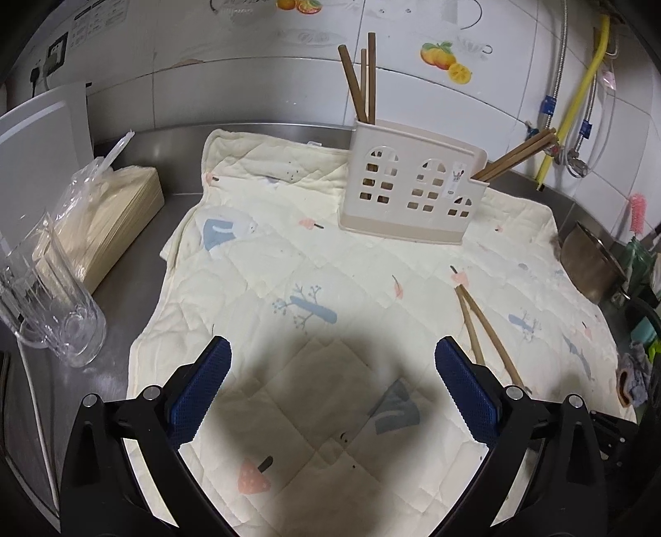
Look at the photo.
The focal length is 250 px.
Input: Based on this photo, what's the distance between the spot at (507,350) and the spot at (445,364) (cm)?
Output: 19.1 cm
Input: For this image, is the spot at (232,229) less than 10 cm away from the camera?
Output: no
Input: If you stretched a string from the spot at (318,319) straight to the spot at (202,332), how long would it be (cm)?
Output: 10.3 cm
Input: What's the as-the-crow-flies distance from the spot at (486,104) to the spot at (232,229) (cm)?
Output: 46.4 cm
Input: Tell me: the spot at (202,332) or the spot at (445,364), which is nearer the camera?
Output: the spot at (445,364)
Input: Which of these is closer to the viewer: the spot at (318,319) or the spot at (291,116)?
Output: the spot at (318,319)
